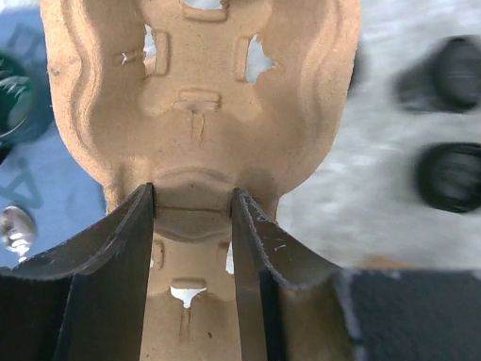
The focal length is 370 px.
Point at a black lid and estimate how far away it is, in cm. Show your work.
Pixel: (455, 172)
Edges: (456, 143), (456, 212)
Apparent size = 212 - 143 = 69 px
Physical size: about 8.5 cm
Depth = focal length * physical size / apparent size = 370 * 8.5 / 69 = 45.6 cm
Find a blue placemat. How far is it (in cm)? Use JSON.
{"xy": [40, 177], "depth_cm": 42.8}
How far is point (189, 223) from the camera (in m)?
0.15
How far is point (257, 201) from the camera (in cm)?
15.0
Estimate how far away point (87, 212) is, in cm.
43.4
